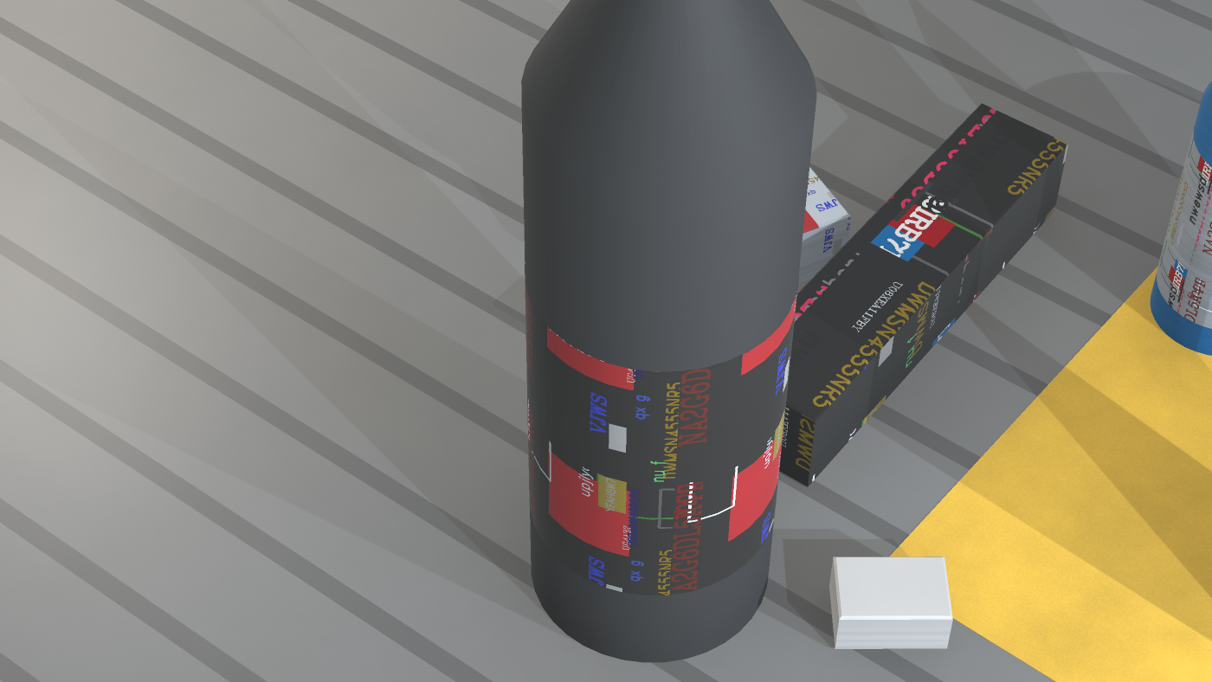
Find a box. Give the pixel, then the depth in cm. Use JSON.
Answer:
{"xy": [912, 278], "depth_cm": 92.1}

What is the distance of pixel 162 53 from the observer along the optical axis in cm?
106.9

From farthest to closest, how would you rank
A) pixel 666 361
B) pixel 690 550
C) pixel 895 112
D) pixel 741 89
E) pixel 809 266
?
pixel 895 112 > pixel 809 266 > pixel 690 550 > pixel 666 361 > pixel 741 89

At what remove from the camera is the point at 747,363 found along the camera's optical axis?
742 mm

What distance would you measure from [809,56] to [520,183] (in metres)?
0.154

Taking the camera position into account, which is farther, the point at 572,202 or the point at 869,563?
the point at 869,563

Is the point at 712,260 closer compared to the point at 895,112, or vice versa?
the point at 712,260

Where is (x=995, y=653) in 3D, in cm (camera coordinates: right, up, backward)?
(14.0, -11.2, -84.9)

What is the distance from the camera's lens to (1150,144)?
1.034m

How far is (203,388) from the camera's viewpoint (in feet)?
3.057

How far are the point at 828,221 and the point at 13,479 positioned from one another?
1.100 feet

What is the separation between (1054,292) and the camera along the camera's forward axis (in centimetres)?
97.2

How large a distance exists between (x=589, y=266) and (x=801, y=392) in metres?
0.194

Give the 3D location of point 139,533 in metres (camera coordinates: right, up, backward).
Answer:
(-0.174, -0.072, -0.882)

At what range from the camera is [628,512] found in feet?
2.572

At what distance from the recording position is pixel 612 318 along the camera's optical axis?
718mm

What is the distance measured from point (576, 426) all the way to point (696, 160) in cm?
12.6

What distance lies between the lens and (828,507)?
894 mm
